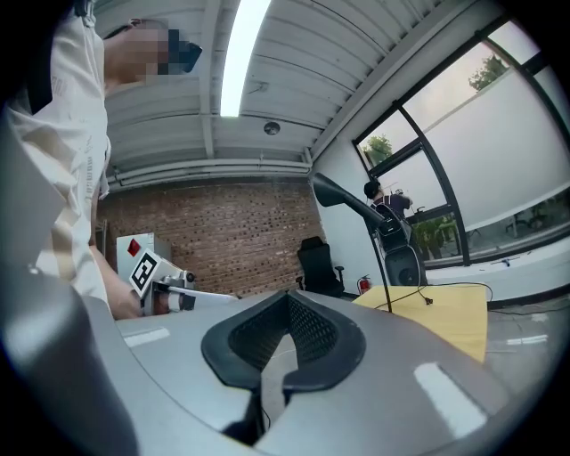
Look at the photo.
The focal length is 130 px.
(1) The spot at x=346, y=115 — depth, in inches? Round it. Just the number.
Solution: 61
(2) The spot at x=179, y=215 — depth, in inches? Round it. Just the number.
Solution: 70
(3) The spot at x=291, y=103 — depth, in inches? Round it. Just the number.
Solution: 58
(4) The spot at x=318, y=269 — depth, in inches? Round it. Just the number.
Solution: 78
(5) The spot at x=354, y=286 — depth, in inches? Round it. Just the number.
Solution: 80
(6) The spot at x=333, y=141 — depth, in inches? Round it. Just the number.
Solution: 81
